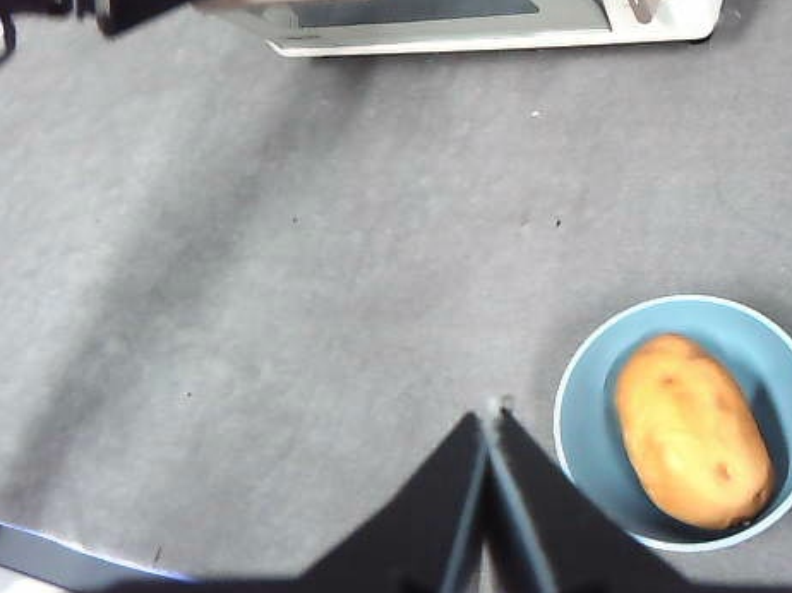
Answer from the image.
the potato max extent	3.7 inches
